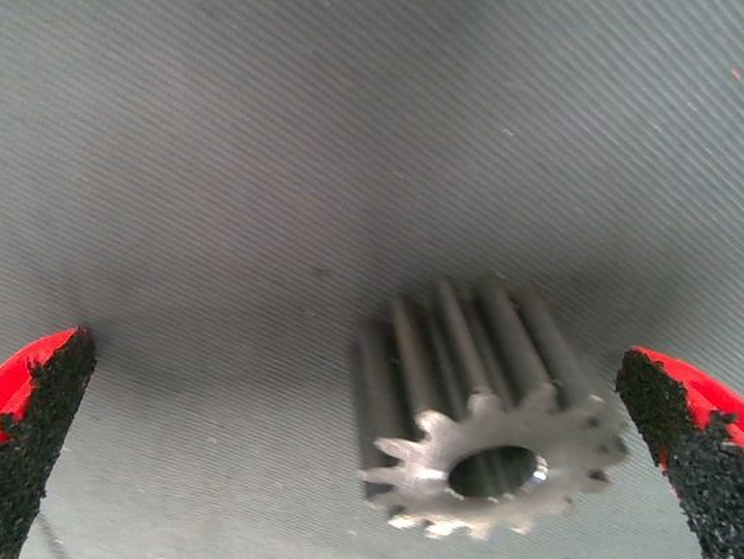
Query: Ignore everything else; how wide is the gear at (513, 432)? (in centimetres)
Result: 3.1 centimetres
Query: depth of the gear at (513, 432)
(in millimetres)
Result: 72 millimetres
